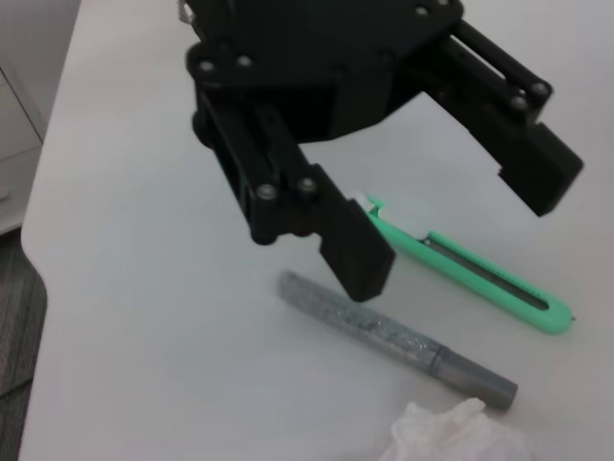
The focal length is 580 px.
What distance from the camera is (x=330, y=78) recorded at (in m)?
0.161

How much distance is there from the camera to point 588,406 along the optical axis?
23.3 cm

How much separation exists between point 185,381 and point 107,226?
117 mm

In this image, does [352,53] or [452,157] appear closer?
[352,53]

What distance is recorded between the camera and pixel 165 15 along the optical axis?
0.500m

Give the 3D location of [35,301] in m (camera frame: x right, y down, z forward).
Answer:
(-0.672, 0.167, 1.413)

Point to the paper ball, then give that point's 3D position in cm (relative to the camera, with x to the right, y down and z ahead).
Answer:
(451, 438), at (5.4, 8.1, 22.9)

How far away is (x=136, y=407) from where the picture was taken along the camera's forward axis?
10.02 inches

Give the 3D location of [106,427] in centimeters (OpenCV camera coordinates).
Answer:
(-8.8, 8.4, 25.0)

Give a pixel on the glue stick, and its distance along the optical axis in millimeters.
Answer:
[393, 336], 249 millimeters

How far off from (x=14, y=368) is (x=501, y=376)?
4.256ft

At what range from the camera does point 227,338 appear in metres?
0.273

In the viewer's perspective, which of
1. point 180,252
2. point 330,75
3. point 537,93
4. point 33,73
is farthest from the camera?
point 33,73

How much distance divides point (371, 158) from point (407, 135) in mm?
30

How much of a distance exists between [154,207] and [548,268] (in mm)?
215

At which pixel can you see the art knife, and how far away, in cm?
(471,274), 27.5 cm

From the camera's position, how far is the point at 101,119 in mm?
404

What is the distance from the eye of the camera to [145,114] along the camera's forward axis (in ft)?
1.324

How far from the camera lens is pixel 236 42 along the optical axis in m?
0.162
